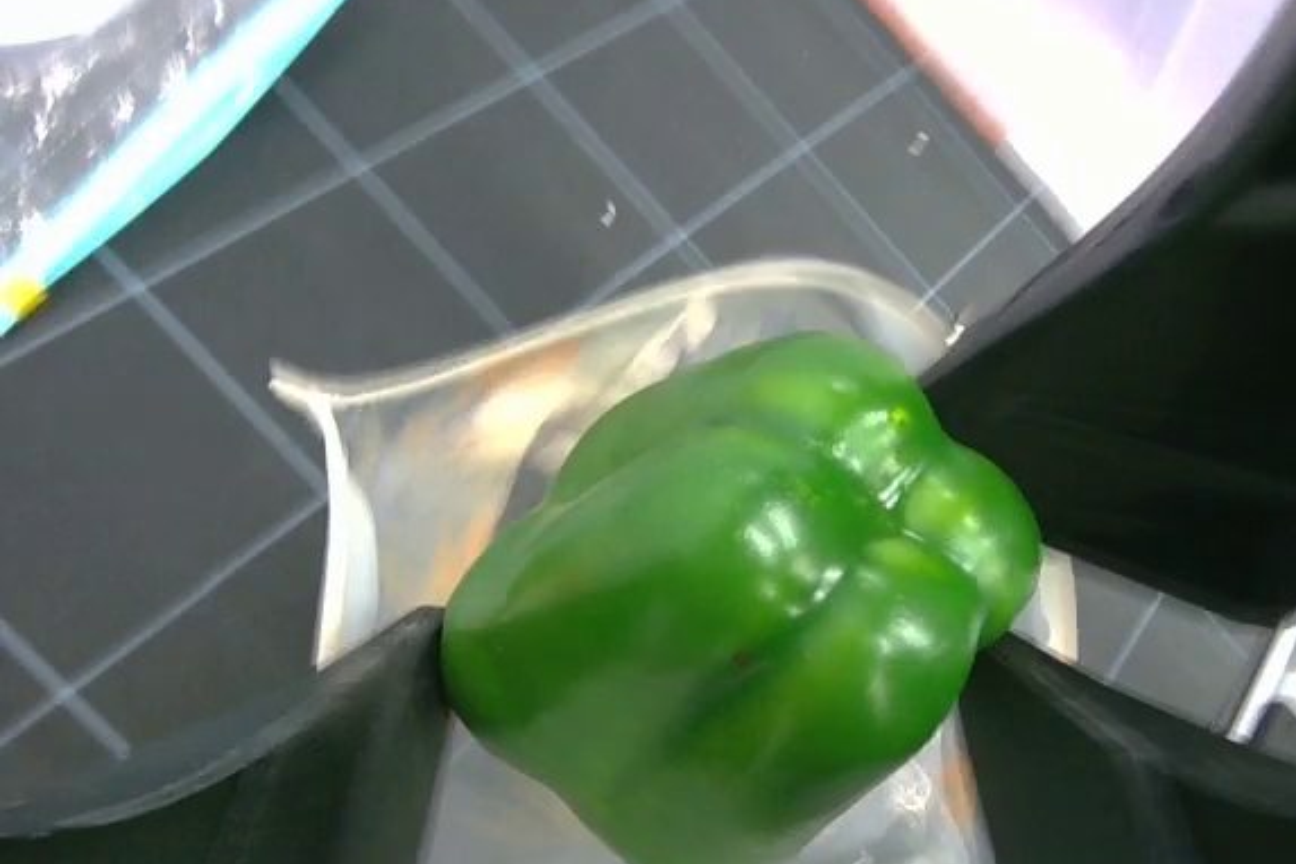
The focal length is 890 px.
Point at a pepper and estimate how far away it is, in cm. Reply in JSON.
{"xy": [740, 609], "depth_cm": 10.2}
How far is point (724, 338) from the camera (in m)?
0.437
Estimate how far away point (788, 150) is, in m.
0.488
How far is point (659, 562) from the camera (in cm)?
10.5
